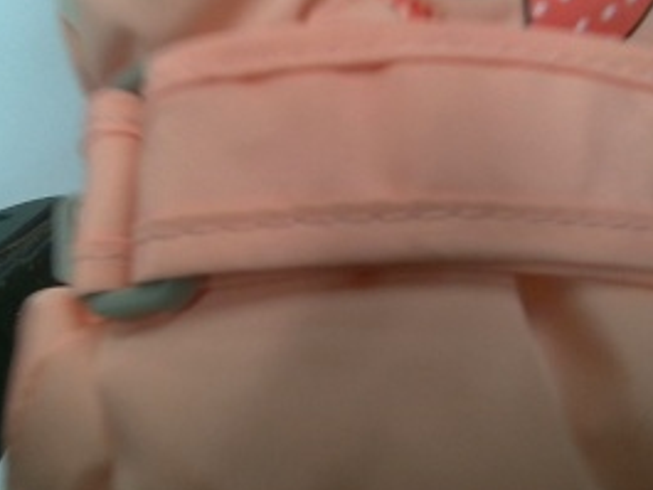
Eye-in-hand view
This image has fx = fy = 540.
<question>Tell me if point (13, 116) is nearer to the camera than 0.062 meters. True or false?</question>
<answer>false</answer>
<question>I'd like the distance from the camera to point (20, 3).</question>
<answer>Measured from the camera, point (20, 3) is 0.143 meters away.</answer>
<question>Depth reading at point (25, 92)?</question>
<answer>The estimated depth of point (25, 92) from the camera is 0.137 meters.</answer>
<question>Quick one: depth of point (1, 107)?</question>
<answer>Point (1, 107) appears at a camera distance of 0.135 meters.</answer>
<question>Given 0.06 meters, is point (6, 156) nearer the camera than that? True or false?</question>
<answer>false</answer>
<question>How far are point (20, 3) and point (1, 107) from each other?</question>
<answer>Point (20, 3) and point (1, 107) are 0.032 meters apart.</answer>
